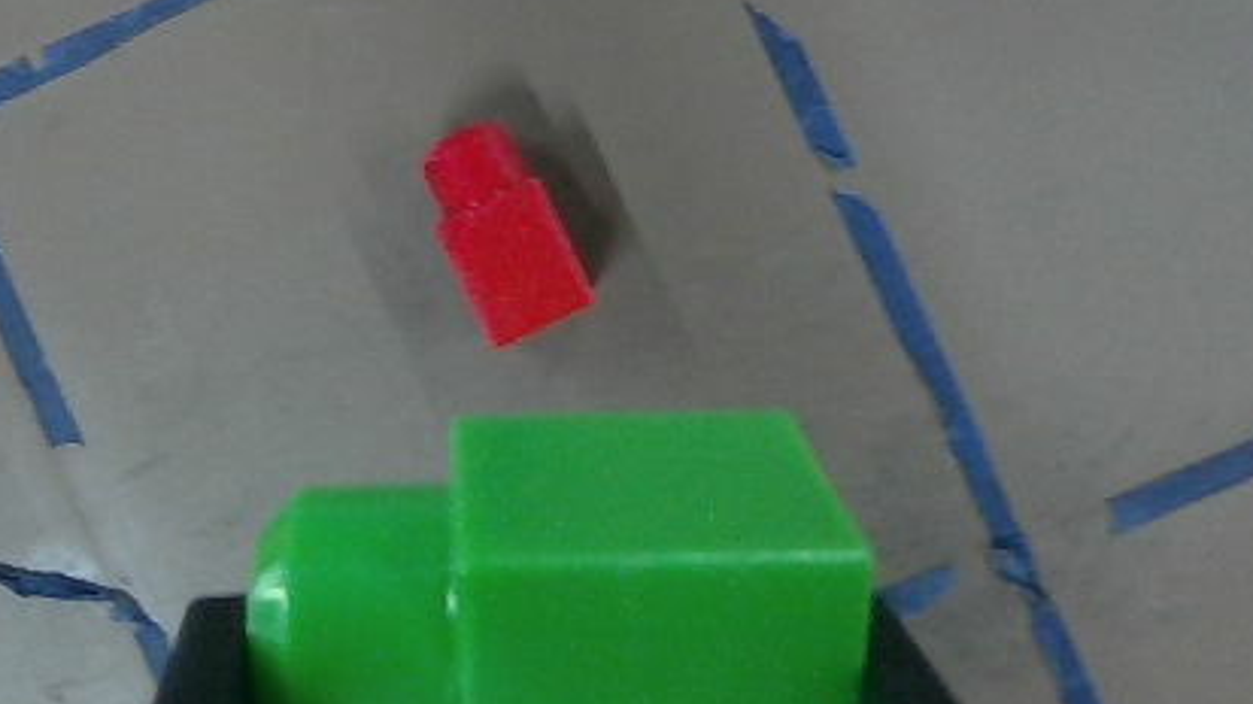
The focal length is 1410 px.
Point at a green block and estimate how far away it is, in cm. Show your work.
Location: (577, 660)
Edge pixels: (253, 649), (863, 649)
Span in the image = 863 − 253 = 610 px
Actual span ≈ 5.6 cm
Depth = focal length × actual span ÷ span in the image = 1410 × 5.6 ÷ 610 = 12.9 cm
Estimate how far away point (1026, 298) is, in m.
0.394
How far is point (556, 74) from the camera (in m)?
0.402
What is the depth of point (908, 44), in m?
0.394
